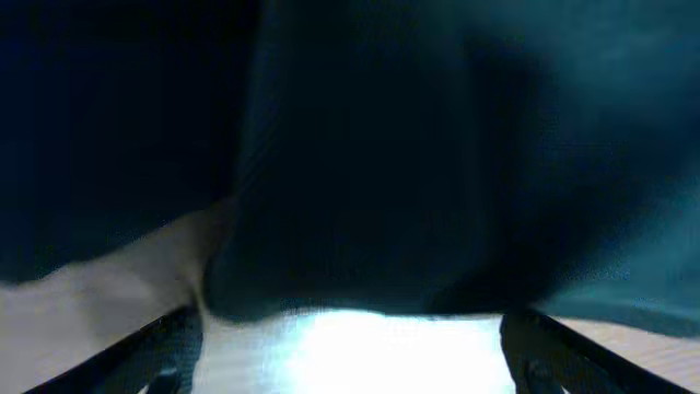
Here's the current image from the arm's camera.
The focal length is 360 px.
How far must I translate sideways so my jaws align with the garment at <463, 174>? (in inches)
right: 1.2
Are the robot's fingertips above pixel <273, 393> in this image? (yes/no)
yes
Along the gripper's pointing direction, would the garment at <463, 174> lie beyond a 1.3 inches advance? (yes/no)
no
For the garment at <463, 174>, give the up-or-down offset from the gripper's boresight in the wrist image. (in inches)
up: 1.4
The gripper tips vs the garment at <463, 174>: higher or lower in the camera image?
lower
